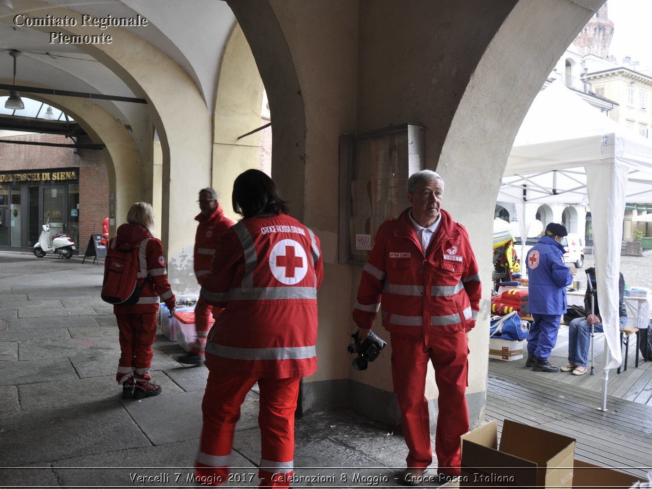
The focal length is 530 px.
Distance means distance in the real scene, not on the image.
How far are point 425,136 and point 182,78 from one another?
5.75 m

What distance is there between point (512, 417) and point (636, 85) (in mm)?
43580

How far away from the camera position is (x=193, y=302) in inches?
304

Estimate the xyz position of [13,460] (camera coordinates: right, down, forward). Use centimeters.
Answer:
(-196, 136, 330)

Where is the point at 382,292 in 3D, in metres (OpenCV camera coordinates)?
(0.36, 0.30, 3.34)

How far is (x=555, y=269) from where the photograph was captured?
665 centimetres

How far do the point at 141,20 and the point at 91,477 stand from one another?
6.38 m

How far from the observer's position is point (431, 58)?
3832mm

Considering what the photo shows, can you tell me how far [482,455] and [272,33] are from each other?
11.6 ft

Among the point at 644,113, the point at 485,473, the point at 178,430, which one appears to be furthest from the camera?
the point at 644,113

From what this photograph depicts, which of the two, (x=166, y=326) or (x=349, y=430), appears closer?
(x=349, y=430)

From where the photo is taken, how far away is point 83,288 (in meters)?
11.7

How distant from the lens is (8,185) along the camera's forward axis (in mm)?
24853

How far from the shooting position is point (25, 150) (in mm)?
23659

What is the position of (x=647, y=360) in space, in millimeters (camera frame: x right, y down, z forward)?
(4264, 1533, 7012)

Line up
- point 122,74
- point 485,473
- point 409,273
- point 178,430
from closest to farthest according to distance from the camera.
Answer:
point 485,473 < point 409,273 < point 178,430 < point 122,74

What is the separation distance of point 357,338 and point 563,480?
151 cm

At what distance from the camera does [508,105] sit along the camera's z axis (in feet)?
12.8

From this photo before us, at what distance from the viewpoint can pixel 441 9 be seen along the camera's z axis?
377cm

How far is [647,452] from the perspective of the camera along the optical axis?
412cm

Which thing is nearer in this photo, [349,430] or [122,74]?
[349,430]

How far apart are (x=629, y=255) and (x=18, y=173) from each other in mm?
31026

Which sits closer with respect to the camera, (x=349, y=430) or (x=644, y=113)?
(x=349, y=430)
